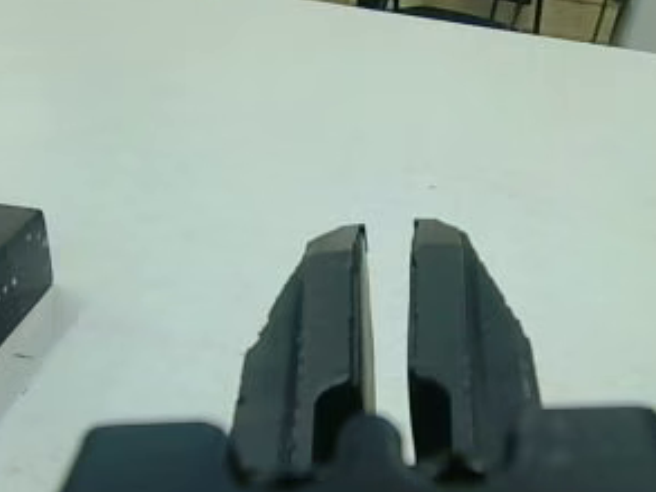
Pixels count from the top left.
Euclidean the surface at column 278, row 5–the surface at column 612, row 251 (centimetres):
44.4
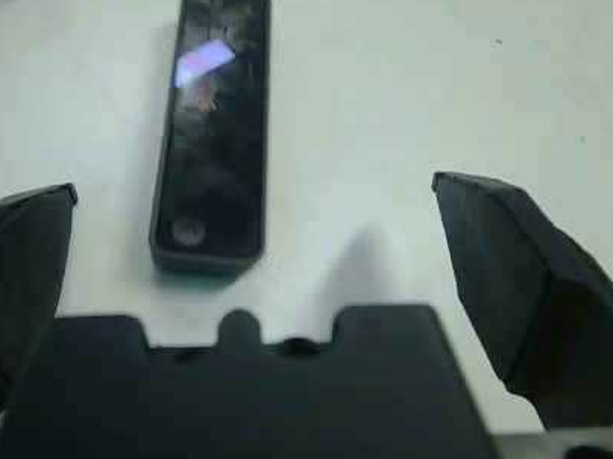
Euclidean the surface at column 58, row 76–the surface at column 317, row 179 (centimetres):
8.2
